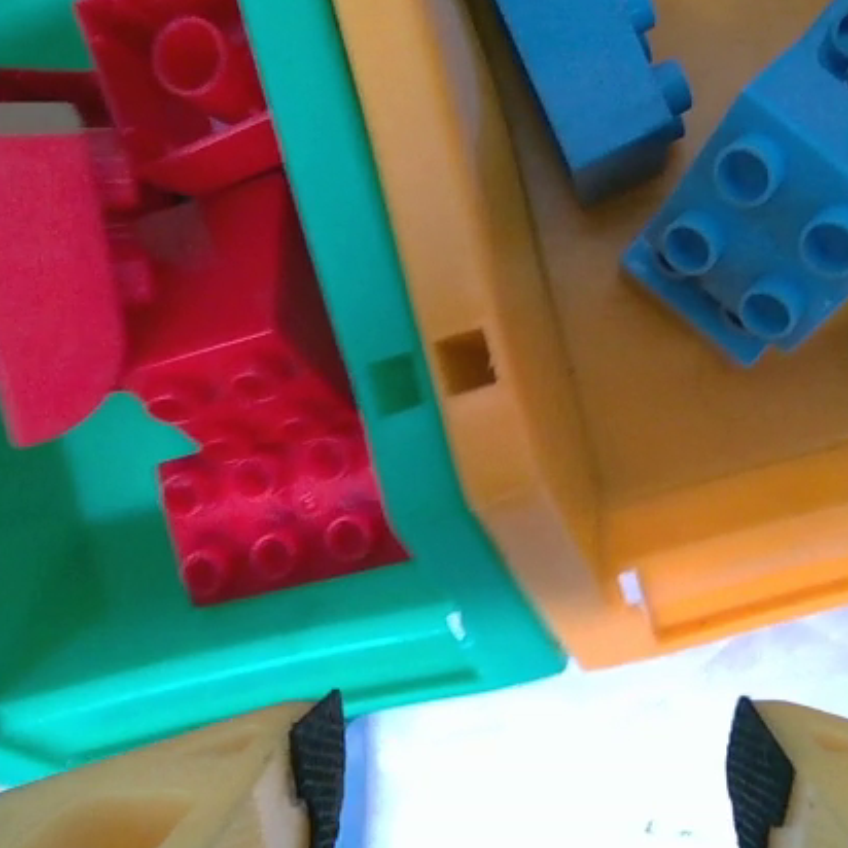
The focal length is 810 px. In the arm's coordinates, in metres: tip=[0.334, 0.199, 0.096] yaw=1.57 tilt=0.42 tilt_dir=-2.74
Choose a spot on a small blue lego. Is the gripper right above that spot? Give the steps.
Small blue lego: pixel (577, 23)
Spot straight below the gripper: (569, 649)
Error right in the image ≈ 0.000 m
Error up in the image ≈ 0.098 m
Image right, in the arm's axes = (cos(yaw), sin(yaw)) = (cos(1.57), sin(1.57)) = (0.001, 1.000)
Image up, in the arm's axes = (-sin(yaw), cos(yaw)) = (-1.000, 0.001)
Move = error right · image right + error up · image up = 0.000 · (0.001, 1.000) + 0.098 · (-1.000, 0.001) = (-0.098, 0.000) m
Goal = tip + move = (0.334, 0.199) + (-0.098, 0.000) = (0.236, 0.199) m
Distance to move = √((-0.098)² + 0.000²) = 0.098 m
Lined up (within 0.02 m)? 0.098 ≥ 0.02, so no
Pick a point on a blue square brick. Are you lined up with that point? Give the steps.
Blue square brick: pixel (801, 198)
Spot straight below the gripper: (569, 649)
Error right in the image ≈ 0.034 m
Error up in the image ≈ 0.067 m
Image right, in the arm's axes = (cos(yaw), sin(yaw)) = (cos(1.57), sin(1.57)) = (0.001, 1.000)
Image up, in the arm's axes = (-sin(yaw), cos(yaw)) = (-1.000, 0.001)
Move = error right · image right + error up · image up = 0.034 · (0.001, 1.000) + 0.067 · (-1.000, 0.001) = (-0.067, 0.034) m
Goal = tip + move = (0.334, 0.199) + (-0.067, 0.034) = (0.267, 0.233) m
Distance to move = √((-0.067)² + 0.034²) = 0.075 m
Lined up (within 0.02 m)? 0.075 ≥ 0.02, so no
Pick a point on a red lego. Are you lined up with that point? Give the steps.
Red lego: pixel (165, 33)
Spot straight below the gripper: (569, 649)
Error right in the image ≈ -0.069 m
Error up in the image ≈ 0.100 m
Image right, in the arm's axes = (cos(yaw), sin(yaw)) = (cos(1.57), sin(1.57)) = (0.001, 1.000)
Image up, in the arm's axes = (-sin(yaw), cos(yaw)) = (-1.000, 0.001)
Move = error right · image right + error up · image up = -0.069 · (0.001, 1.000) + 0.100 · (-1.000, 0.001) = (-0.100, -0.069) m
Goal = tip + move = (0.334, 0.199) + (-0.100, -0.069) = (0.234, 0.130) m
Distance to move = √((-0.100)² + (-0.069)²) = 0.121 m
Lined up (within 0.02 m)? 0.121 ≥ 0.02, so no
